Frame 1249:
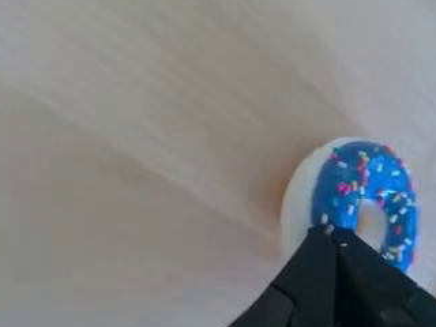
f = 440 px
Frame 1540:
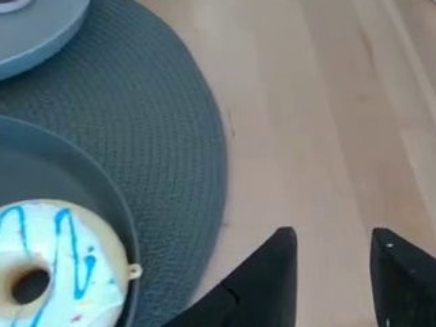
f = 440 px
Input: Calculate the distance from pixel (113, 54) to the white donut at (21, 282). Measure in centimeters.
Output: about 17.3 cm
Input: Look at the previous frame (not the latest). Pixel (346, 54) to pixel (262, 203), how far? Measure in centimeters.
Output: about 5.6 cm
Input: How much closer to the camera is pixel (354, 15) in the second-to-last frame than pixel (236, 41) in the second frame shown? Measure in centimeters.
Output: 21.0 cm
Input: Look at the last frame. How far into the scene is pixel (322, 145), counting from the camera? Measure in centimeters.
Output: about 29.5 cm
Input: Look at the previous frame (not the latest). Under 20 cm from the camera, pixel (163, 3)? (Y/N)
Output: Y
